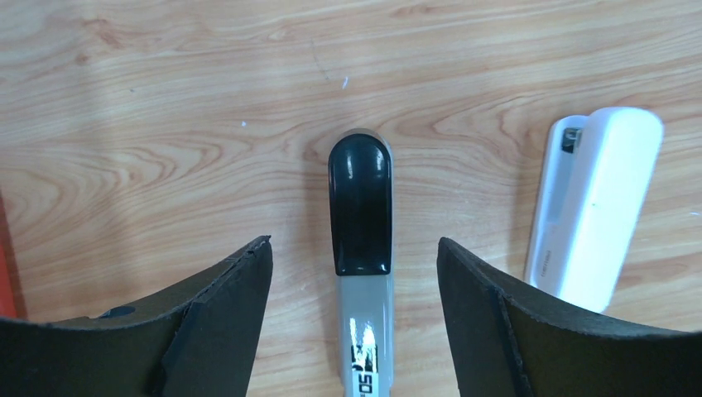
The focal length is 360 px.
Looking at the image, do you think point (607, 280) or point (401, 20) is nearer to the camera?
point (607, 280)

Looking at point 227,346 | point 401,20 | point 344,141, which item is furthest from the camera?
point 401,20

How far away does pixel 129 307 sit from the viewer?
0.252 feet

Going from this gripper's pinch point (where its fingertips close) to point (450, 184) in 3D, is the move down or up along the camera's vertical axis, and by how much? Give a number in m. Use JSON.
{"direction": "up", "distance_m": 0.027}

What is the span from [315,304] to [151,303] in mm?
144

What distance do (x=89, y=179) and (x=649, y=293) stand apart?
0.345 meters

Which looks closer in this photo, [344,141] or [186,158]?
[344,141]

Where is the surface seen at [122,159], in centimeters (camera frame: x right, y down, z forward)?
(-14.1, -2.6, 21.2)

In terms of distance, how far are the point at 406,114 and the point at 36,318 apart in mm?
258

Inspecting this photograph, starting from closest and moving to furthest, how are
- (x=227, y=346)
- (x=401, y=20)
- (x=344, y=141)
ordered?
(x=227, y=346) < (x=344, y=141) < (x=401, y=20)

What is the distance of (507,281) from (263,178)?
15.4 cm

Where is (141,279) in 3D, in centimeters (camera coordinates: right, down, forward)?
(-13.1, 4.8, 21.6)

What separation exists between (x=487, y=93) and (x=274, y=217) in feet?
0.476

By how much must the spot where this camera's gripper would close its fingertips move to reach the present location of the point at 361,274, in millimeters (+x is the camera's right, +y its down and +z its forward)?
(3, 17, 19)

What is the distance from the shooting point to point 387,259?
16.8 centimetres

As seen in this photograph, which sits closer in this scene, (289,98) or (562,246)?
(562,246)

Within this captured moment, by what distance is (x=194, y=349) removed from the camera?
76mm

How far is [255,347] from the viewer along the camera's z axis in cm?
12.4

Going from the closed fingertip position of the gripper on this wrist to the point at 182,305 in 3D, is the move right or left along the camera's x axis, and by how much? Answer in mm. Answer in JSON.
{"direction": "left", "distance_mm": 37}

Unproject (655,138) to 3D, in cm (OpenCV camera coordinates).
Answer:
(13.4, -2.9, 15.9)

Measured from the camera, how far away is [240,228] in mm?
214

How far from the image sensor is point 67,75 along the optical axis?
209mm

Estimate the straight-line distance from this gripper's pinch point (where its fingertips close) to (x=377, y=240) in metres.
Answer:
0.019

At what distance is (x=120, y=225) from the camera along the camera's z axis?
8.44 inches

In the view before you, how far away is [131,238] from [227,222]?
60 millimetres

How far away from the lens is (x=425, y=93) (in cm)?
20.9

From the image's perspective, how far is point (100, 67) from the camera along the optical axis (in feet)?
0.686
